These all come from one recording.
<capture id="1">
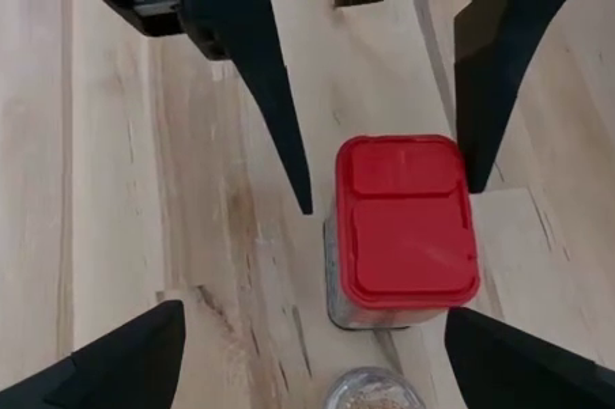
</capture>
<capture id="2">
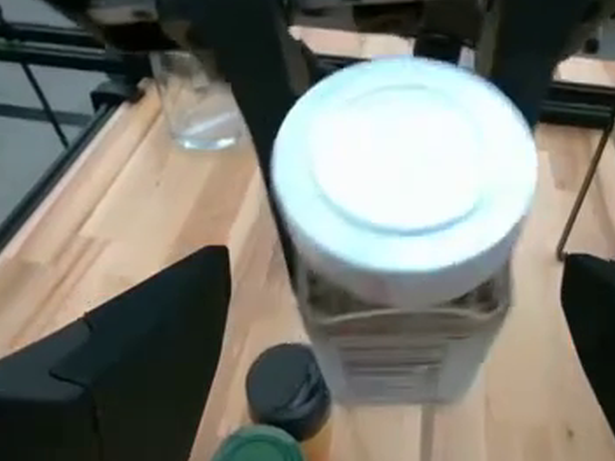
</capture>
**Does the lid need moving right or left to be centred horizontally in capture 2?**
left

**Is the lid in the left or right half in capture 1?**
right

